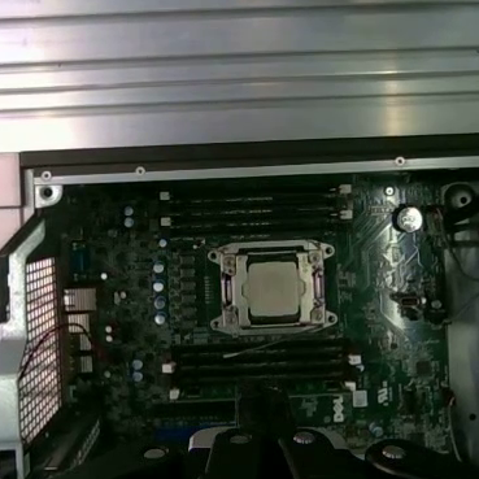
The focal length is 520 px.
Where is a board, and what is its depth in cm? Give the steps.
Location: (362, 377)
Endpoints: (82, 325), (444, 311)
Apparent size = √((444 - 82)² + (325 - 311)²) = 362 px
True size ≈ 29.0 cm
Depth = focal length × true size / apparent size = 520 × 29.0 / 362 = 41.7 cm
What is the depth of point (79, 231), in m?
0.393
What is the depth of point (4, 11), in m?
0.443
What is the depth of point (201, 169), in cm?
26.8
